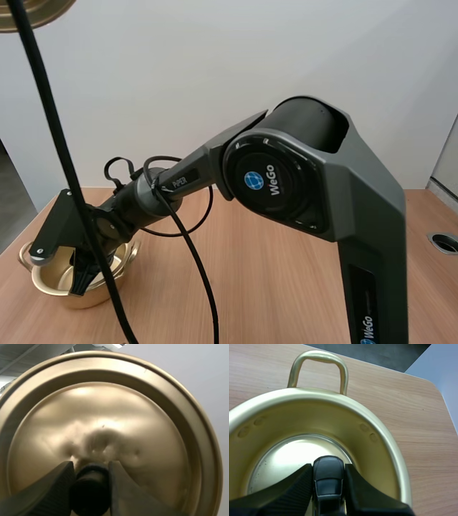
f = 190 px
What's the z-distance of the point at (174, 356) from the camera in mm? A rough figure will do. Just the number.
Answer:
498
what is distance of the point at (64, 369) to the camera
Report lengths in mm. A rough figure will do. Just the number.
Answer:
144
Where along the depth axis is the point at (4, 344), counting from the camera in mm? A rough figure will do. Just the number.
Answer:
2824
Which of these is closer to the viewer: the point at (41, 408) or the point at (215, 389)?
Answer:
point at (41, 408)
Report the depth value at the point at (200, 391). Report lengths in mm. A rough figure will do. Just the number.
Answer:
471
At what distance from the camera does the point at (176, 368) appear in mm? A rough figure will do. Just the number.
Answer:
497
Distance between the point at (4, 344) and the point at (200, 391) please
Report lengths in mm. A rough figure will do. Just the number.
Answer:
3269
